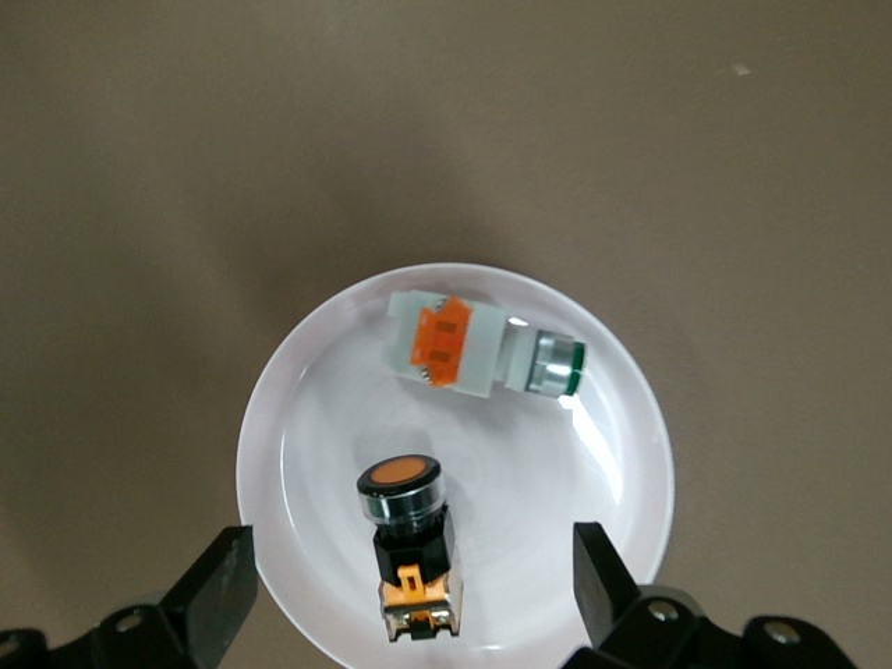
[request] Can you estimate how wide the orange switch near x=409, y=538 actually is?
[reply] roughly 32 mm
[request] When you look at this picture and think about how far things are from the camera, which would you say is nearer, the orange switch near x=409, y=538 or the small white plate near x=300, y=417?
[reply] Pretty sure it's the orange switch.
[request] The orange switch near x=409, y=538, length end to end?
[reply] That's around 72 mm.
